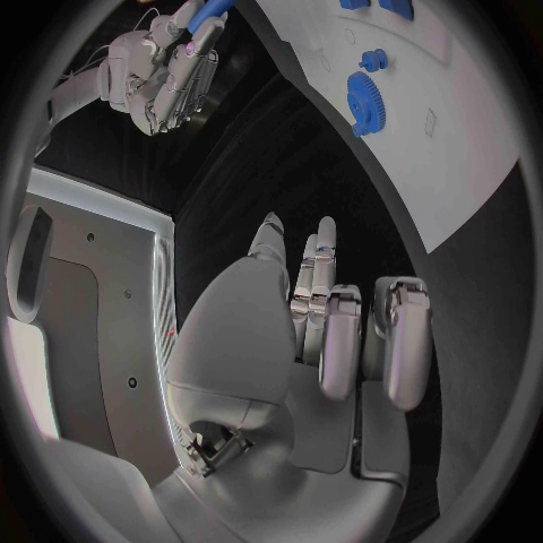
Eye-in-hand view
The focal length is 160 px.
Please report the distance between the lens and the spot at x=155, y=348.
92.0 centimeters
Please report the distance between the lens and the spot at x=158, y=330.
97.2 centimeters
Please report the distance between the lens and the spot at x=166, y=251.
113.5 centimeters
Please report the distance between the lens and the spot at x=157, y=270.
105.3 centimeters
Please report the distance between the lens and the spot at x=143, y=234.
99.0 centimeters
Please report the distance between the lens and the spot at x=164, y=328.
100.9 centimeters
